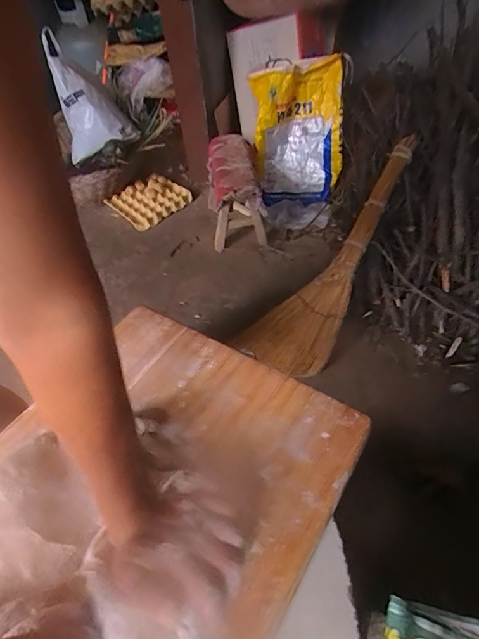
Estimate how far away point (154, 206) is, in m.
1.719
